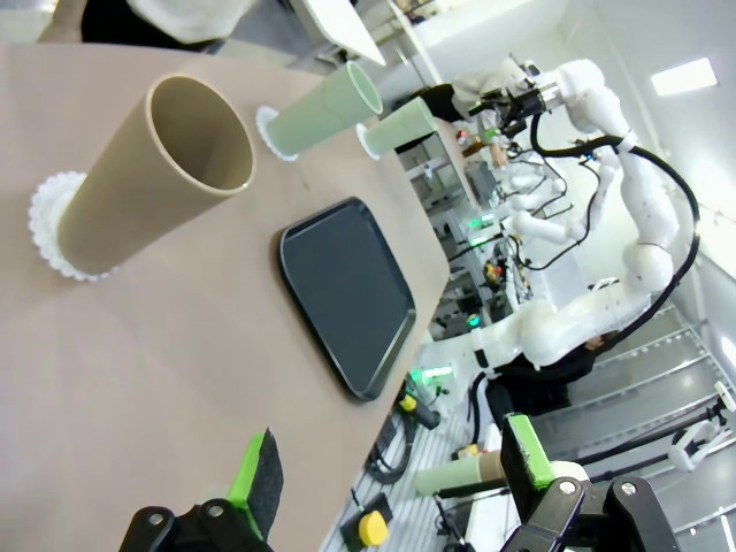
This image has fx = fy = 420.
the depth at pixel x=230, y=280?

429 mm

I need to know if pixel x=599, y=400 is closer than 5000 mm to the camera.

yes

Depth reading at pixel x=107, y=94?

343 mm

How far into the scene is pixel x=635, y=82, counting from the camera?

2915 mm

